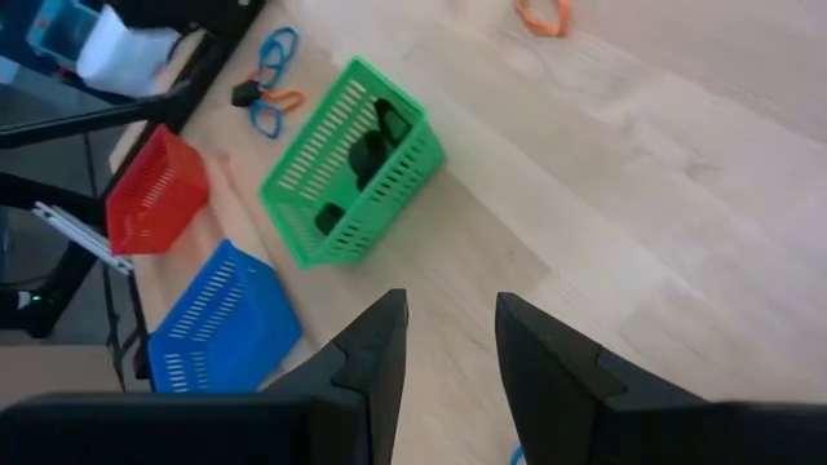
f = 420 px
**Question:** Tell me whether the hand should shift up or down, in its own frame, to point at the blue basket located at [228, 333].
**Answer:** Go down.

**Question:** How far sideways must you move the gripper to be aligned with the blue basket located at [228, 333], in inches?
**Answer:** 8 in to the left, roughly.

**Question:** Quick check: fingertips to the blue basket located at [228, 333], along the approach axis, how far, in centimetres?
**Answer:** Something like 28 cm.

